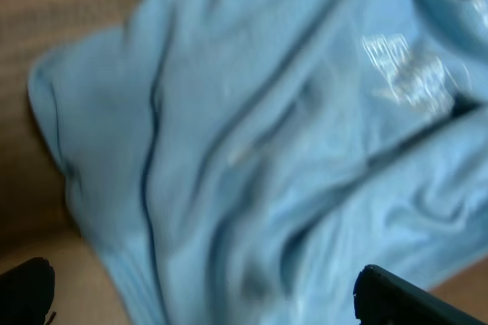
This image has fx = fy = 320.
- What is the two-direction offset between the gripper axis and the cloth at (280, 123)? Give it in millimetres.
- Approximately 38 mm right and 20 mm up.
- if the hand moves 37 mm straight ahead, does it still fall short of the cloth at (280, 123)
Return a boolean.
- true
